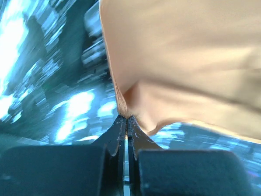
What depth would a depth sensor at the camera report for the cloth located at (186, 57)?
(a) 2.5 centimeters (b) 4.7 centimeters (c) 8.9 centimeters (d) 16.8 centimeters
(d) 16.8 centimeters
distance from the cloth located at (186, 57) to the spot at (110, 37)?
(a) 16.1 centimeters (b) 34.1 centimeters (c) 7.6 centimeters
(c) 7.6 centimeters
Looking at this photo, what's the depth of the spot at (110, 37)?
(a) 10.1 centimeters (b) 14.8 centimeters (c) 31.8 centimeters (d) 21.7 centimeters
(b) 14.8 centimeters
